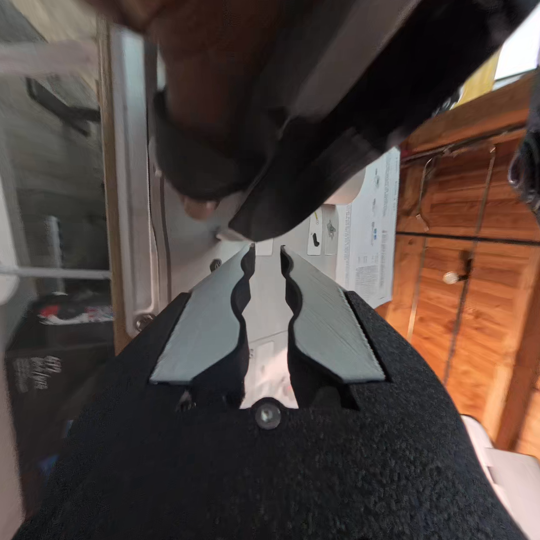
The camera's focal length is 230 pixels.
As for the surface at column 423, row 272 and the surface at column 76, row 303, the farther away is the surface at column 423, row 272.
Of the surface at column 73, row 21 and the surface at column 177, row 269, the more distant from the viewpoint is the surface at column 73, row 21.
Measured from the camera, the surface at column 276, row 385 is 9.2 inches away.
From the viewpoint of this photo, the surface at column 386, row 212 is 15.3 inches away.
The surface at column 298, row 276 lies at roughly 4.1 inches from the camera.
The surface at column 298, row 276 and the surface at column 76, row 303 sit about 11.3 inches from each other.
